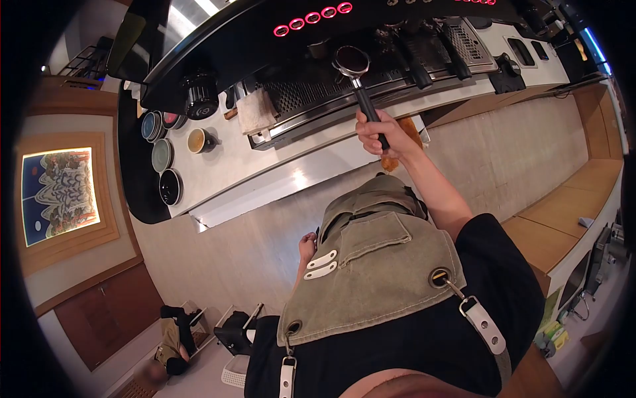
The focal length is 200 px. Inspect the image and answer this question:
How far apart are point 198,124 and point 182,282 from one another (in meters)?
2.234

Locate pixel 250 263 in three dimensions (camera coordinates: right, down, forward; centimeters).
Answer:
(-66.6, 55.6, 165.6)

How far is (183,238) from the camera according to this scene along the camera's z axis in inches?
69.80

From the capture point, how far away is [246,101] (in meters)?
0.410

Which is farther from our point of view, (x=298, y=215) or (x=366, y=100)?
(x=298, y=215)

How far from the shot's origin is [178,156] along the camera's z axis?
0.645m

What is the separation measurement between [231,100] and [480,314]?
0.751 m

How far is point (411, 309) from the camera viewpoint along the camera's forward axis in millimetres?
177

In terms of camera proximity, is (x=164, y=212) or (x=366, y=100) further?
(x=164, y=212)

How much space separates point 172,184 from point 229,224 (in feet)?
3.457

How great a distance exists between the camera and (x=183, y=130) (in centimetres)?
62.1

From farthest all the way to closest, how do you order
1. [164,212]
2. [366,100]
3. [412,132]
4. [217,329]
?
[217,329], [164,212], [412,132], [366,100]

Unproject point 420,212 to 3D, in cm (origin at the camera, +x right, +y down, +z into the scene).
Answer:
(23.1, 2.9, 46.4)

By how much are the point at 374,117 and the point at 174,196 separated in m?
0.773

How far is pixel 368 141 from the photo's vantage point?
37.4 centimetres

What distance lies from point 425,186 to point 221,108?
645 mm

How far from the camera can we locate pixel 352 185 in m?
1.438

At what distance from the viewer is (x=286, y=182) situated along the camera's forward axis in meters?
0.684

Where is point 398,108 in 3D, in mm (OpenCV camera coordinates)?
(205, -261, 509)

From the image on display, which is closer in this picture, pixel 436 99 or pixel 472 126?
pixel 436 99

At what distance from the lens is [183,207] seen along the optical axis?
67.1 centimetres

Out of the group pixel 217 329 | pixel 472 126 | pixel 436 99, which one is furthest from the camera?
pixel 217 329

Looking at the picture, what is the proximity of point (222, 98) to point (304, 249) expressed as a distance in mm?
596
